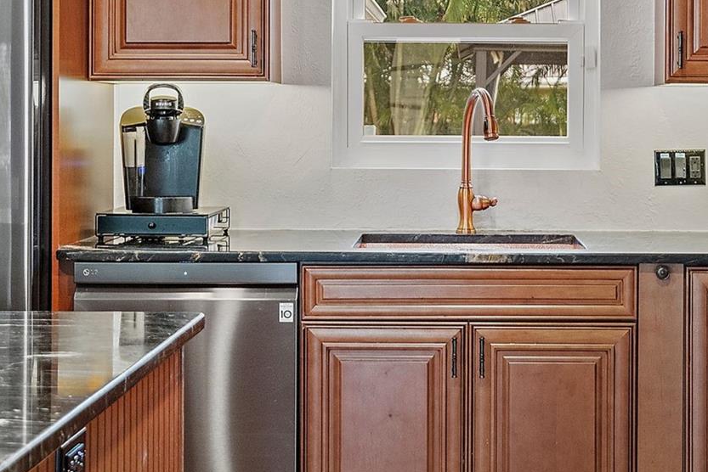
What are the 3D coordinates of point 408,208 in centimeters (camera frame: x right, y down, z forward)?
(18, -9, 345)

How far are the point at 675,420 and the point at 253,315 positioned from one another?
3.82 feet

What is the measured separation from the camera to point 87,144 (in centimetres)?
322

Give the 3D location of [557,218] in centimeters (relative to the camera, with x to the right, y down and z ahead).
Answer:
(65, -6, 340)

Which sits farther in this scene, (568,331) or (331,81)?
(331,81)

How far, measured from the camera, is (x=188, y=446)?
9.68 ft

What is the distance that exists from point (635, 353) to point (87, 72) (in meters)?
1.74

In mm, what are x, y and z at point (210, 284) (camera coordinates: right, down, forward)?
(-379, 127, 2905)

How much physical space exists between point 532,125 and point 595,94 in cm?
23

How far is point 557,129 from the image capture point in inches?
136

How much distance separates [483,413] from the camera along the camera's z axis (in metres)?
2.90

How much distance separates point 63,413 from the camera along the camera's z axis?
1.36m

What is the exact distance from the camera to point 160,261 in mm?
2908

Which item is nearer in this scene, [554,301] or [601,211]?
[554,301]

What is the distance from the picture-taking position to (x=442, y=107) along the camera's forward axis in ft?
11.4

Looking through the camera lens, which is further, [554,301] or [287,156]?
[287,156]

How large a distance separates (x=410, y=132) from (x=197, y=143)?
0.72m

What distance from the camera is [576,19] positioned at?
339cm

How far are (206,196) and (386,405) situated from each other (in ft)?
3.24

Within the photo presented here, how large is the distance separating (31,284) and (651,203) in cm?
187

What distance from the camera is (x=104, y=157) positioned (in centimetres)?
339
